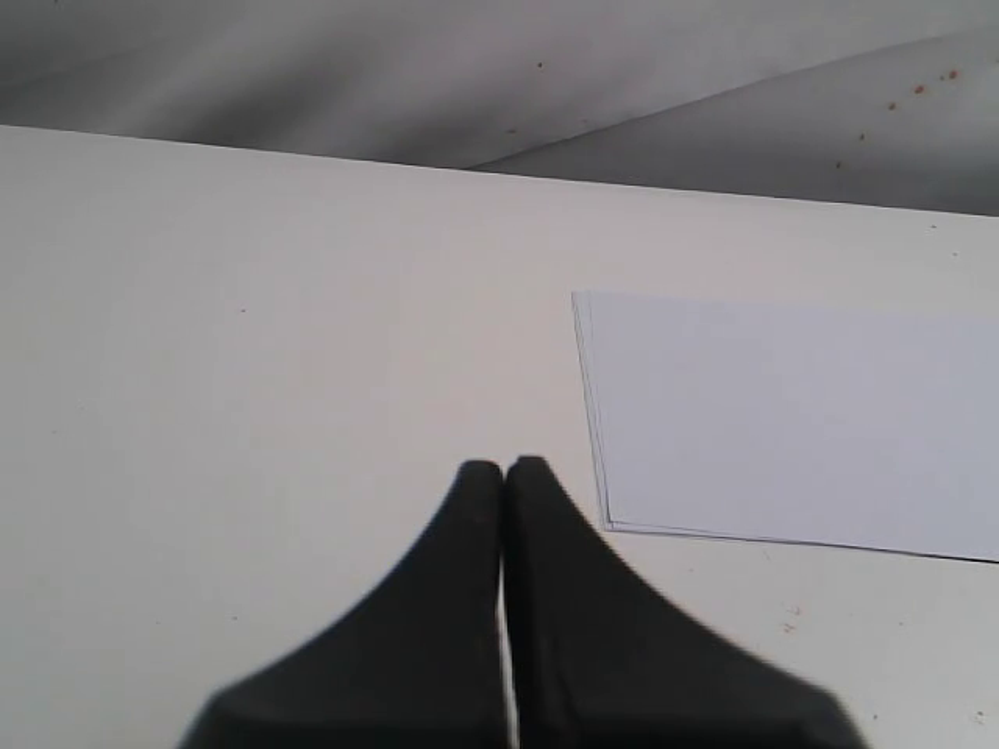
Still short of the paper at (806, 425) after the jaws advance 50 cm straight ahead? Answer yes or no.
no

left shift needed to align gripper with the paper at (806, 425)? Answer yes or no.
no

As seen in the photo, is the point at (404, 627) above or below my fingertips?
below

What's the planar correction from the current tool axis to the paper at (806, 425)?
right 16.6 cm; down 11.9 cm

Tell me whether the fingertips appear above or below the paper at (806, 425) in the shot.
below

